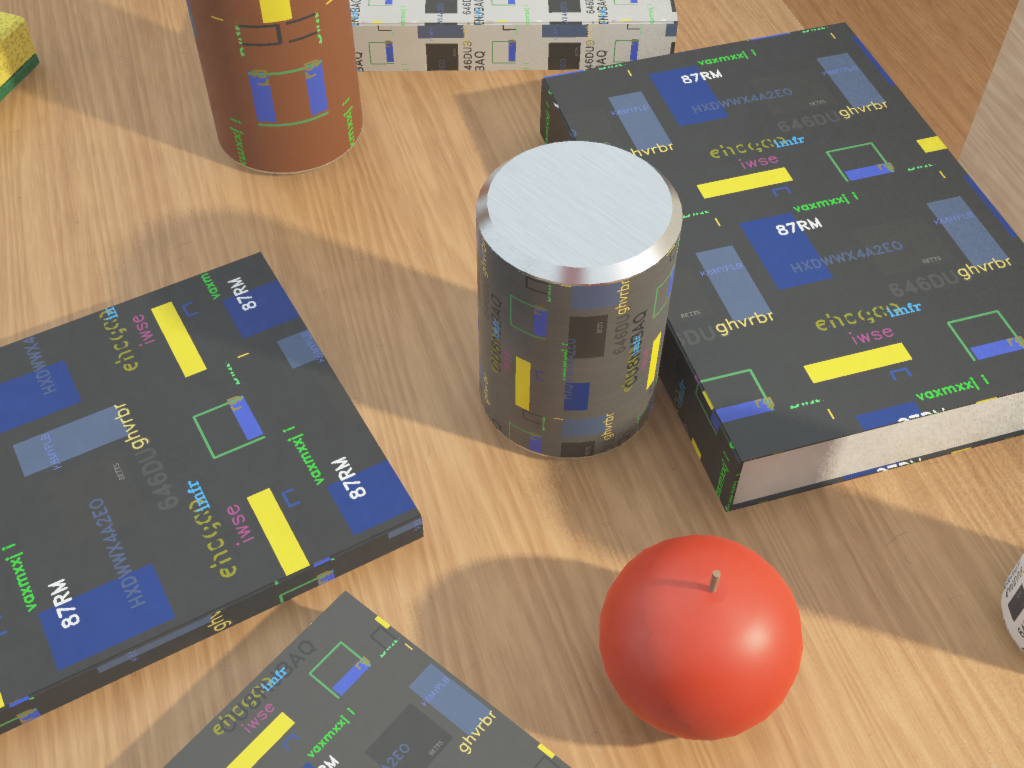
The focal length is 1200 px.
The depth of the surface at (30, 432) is 481 millimetres.
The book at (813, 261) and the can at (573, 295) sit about 152 millimetres from each other.
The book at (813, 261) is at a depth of 516 millimetres.
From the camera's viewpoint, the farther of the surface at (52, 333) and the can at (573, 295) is the surface at (52, 333).
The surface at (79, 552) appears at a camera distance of 446 millimetres.
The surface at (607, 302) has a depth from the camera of 417 millimetres.
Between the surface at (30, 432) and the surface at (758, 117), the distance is 357 millimetres.
